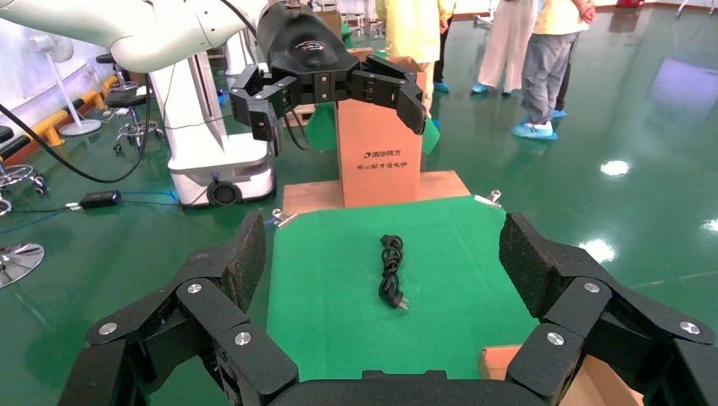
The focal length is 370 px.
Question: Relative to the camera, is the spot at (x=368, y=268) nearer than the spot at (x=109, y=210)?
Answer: Yes

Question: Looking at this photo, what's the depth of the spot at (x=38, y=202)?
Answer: Roughly 8.3 feet.

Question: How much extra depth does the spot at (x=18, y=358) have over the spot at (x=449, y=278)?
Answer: That's about 2.5 feet.

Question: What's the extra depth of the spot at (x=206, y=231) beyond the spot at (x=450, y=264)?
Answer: Just about 4.6 feet.

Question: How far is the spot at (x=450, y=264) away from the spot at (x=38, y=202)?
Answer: Close to 9.8 feet.

